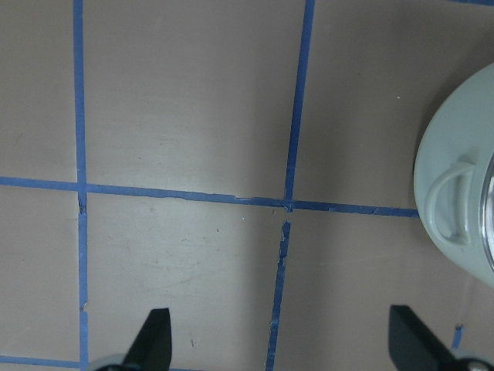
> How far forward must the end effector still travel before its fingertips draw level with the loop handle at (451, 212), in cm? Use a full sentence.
The forward offset of the loop handle at (451, 212) from the gripper's fingertips along the gripper's axis is 15.4 centimetres.
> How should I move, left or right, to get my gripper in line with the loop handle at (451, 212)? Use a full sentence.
In the photo, the loop handle at (451, 212) is found to the right of the gripper.
